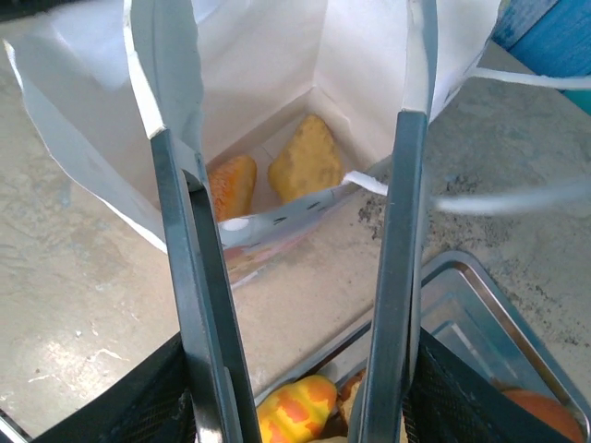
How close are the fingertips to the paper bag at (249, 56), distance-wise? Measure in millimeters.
251mm
